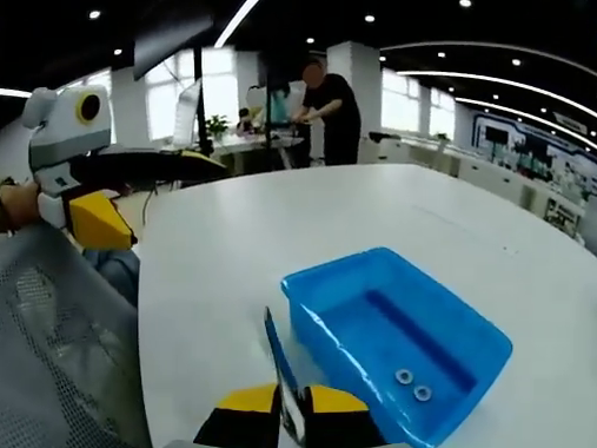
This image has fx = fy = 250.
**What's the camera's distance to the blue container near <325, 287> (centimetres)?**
22.1 centimetres

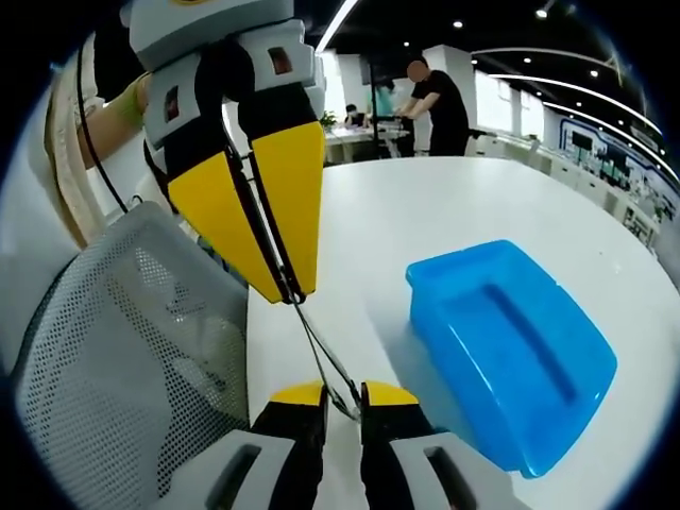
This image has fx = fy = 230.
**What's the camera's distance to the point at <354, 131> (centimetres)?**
212.0 centimetres

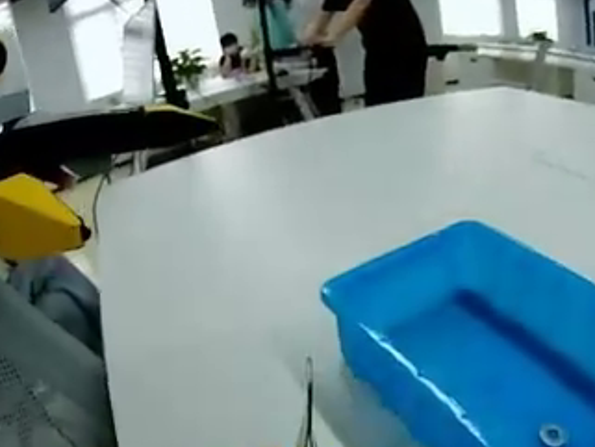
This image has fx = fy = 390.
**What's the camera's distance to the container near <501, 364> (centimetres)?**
19.2 centimetres

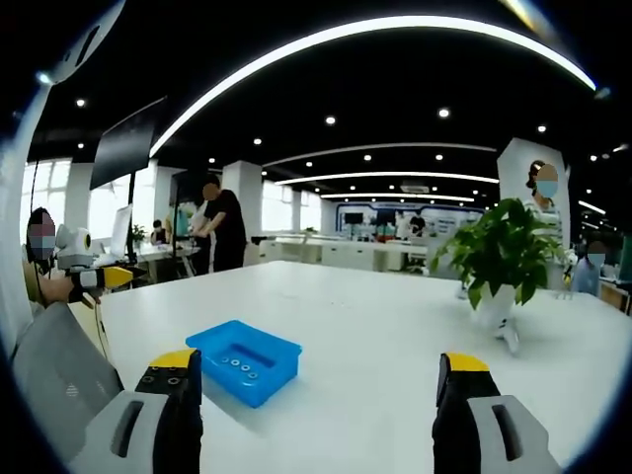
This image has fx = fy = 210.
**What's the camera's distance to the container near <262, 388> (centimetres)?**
21.8 centimetres

